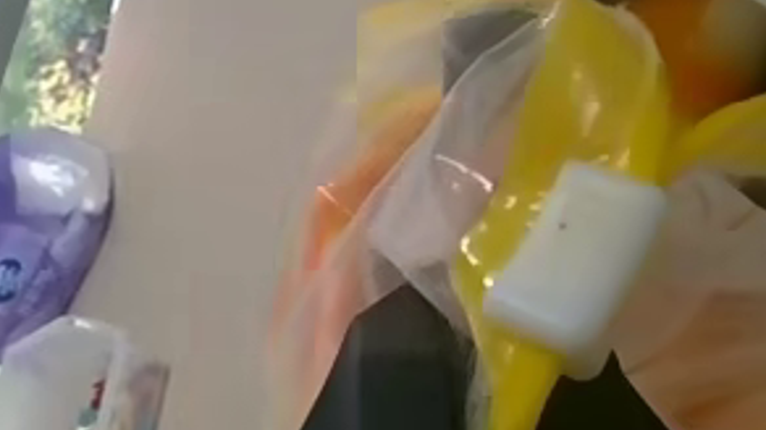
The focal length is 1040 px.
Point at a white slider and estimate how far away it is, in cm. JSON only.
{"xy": [557, 294], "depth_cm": 6.9}
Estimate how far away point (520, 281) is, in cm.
6.9
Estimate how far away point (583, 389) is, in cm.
7.1
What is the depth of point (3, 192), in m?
0.567
